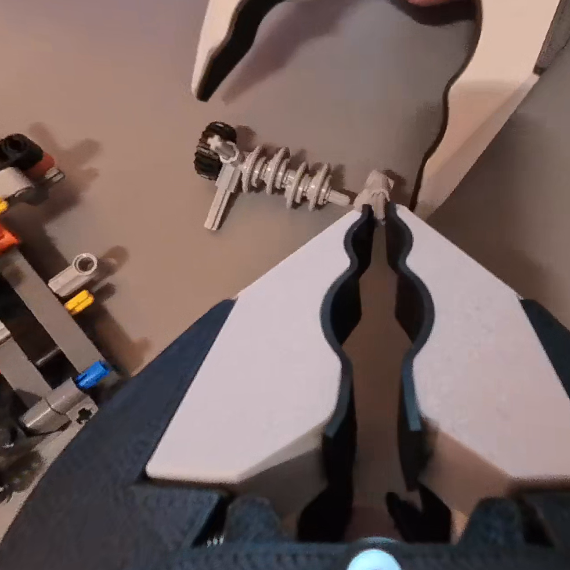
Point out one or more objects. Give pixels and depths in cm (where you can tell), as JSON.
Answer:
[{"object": "small connector", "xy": [378, 191]}, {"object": "small black gear", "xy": [213, 149], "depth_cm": 16.5}, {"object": "grey worm-gear axle", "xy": [282, 178], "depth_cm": 16.9}]

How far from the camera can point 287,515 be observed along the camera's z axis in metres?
0.076

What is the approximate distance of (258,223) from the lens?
18.1cm

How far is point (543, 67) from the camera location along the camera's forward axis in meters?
0.119

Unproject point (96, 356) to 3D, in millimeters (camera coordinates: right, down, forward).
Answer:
(-55, 21, 159)

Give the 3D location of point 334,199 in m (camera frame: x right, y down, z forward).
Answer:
(0.020, -0.032, 0.170)

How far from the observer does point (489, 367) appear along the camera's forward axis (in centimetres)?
7.5

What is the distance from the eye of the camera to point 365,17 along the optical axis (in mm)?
202

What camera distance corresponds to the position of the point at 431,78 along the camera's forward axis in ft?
0.639

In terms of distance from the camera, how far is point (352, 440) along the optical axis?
0.081m

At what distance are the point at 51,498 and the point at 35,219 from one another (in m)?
0.135

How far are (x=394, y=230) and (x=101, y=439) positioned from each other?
0.078 metres

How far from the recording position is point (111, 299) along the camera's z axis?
17.6cm
